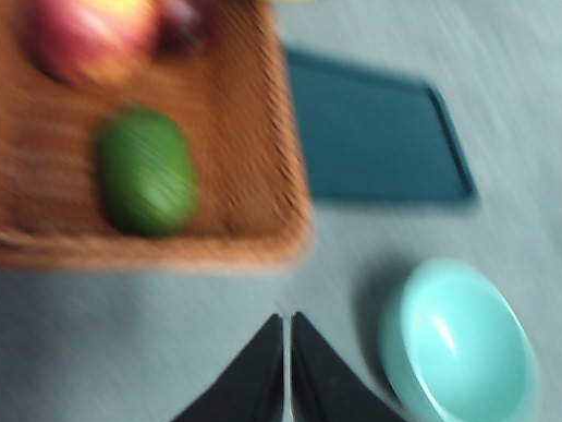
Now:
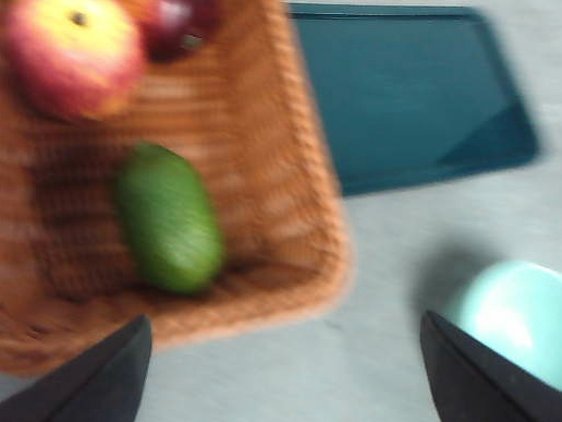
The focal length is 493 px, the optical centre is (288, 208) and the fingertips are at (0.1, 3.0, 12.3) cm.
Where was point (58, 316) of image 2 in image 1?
[21, 232]
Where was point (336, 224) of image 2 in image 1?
[300, 199]
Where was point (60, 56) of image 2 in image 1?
[81, 6]
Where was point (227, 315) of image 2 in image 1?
[192, 252]
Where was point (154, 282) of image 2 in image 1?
[124, 221]
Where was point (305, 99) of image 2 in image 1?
[284, 100]
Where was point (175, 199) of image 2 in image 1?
[163, 147]
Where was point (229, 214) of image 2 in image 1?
[204, 192]
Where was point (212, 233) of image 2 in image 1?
[190, 184]
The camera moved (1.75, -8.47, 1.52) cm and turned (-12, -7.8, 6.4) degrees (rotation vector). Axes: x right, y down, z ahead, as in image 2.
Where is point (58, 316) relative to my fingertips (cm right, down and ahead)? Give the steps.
Match in image 1: (21, 232)
Lens distortion: small
Corrected for the turn = (21, 232) rotated by (12, 7.8, -6.4) degrees = (100, 154)
Parallax in y = 154 - 316 = -162 px
Pixels from centre = 154 - 208 = -54 px
Depth = (focal length × move down - pixels from centre × move ahead) / parallax = (493 × (-8.47) - (-54) × 1.52) / (-162) = (-4175.71 - (-82.08)) / (-162) = -4093.63 / (-162) = 25.3 cm
Right of the camera = (x - centre x) × depth / focal length = (58 - 288) × 25.3 / 493 = -11.8 cm
Down from the camera = (y - centre y) × depth / focal length = (316 - 208) × 25.3 / 493 = 5.5 cm
Offset = (right, down, depth) - fingertips = (-11.8, 5.5, 25.3) - (0.1, 3.0, 12.3) = (-11.9, 2.5, 13.0) cm
Between the fingers? no
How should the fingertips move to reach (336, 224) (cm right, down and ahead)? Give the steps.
Match in image 1: (300, 199)
Lens distortion: small
Corrected for the turn = (300, 199) rotated by (12, 7.8, -6.4) degrees = (362, 88)
Parallax in y = 88 - 224 = -136 px
Pixels from centre = 88 - 208 = -120 px
Depth = (focal length × move down - pixels from centre × move ahead) / parallax = (493 × (-8.47) - (-120) × 1.52) / (-136) = (-4175.71 - (-182.4)) / (-136) = -3993.31 / (-136) = 29.4 cm
Right of the camera = (x - centre x) × depth / focal length = (336 - 288) × 29.4 / 493 = 2.9 cm
Down from the camera = (y - centre y) × depth / focal length = (224 - 208) × 29.4 / 493 = 1.0 cm
Offset = (right, down, depth) - fingertips = (2.9, 1.0, 29.4) - (0.1, 3.0, 12.3) = (2.8, -2.0, 17.1) cm
Between the fingers? no
